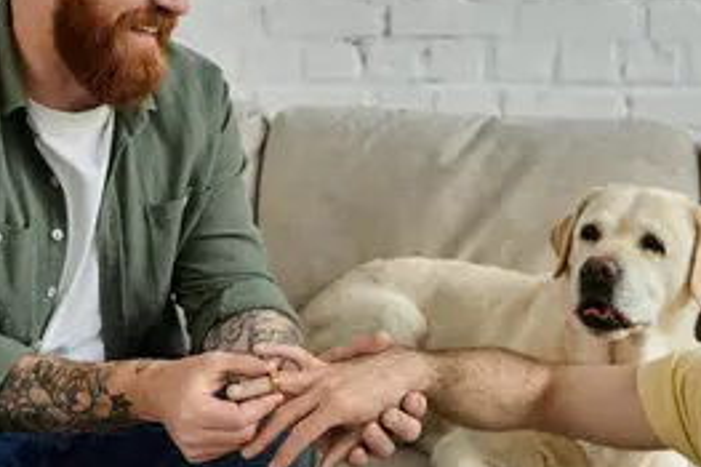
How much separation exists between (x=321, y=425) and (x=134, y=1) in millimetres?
575

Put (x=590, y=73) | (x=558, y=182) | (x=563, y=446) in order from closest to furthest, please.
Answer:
1. (x=563, y=446)
2. (x=558, y=182)
3. (x=590, y=73)

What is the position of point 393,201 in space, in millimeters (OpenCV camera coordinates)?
(73, -54, 2645)

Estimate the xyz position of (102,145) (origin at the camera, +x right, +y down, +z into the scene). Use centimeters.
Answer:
(-33, -11, 207)

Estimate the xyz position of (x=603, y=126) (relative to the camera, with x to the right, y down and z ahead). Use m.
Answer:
(0.44, -0.18, 2.68)

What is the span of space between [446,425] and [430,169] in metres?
0.57

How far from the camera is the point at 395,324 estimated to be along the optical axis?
7.92 ft

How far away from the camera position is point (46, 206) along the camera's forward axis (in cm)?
199

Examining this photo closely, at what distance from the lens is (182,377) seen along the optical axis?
5.61 feet

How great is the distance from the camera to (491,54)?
10.5ft

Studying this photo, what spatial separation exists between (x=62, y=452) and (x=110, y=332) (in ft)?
0.57

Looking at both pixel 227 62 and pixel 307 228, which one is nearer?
pixel 307 228

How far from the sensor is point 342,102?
328 cm

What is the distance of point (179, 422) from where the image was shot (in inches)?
66.9

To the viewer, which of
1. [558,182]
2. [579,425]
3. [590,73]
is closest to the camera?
[579,425]

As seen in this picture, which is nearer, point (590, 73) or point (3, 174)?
point (3, 174)

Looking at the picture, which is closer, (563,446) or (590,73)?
(563,446)

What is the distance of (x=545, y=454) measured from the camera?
209 cm

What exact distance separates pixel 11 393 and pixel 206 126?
0.53 meters

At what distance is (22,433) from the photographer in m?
1.92

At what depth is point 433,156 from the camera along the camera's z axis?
266 cm

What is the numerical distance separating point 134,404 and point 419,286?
79 centimetres

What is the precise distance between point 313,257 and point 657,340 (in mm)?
711
